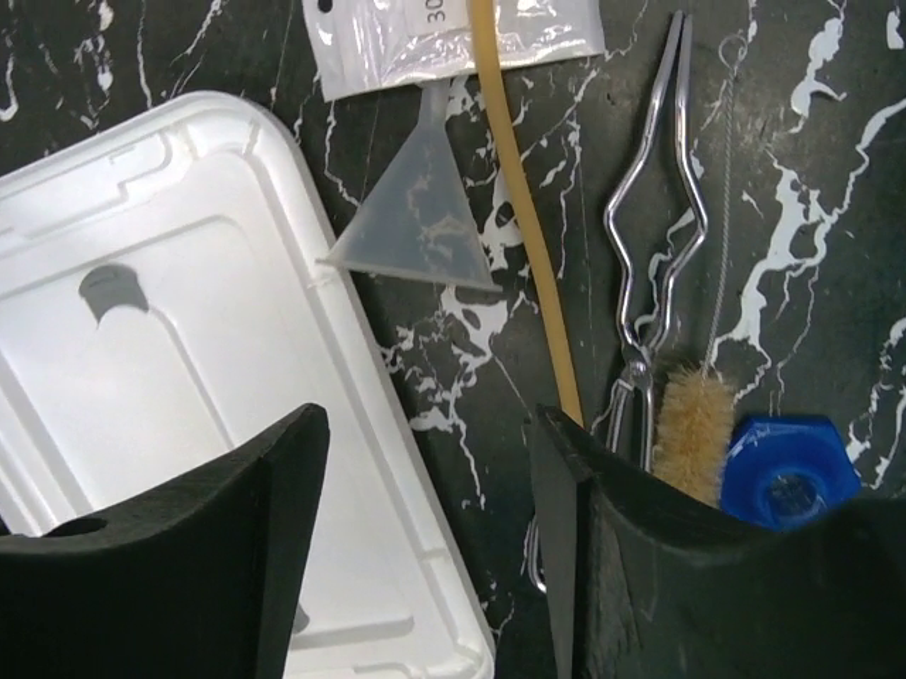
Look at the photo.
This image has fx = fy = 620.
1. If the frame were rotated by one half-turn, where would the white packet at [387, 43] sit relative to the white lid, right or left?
left
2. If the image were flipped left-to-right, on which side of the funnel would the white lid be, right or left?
right
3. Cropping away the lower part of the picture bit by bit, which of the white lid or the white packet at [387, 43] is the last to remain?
the white packet
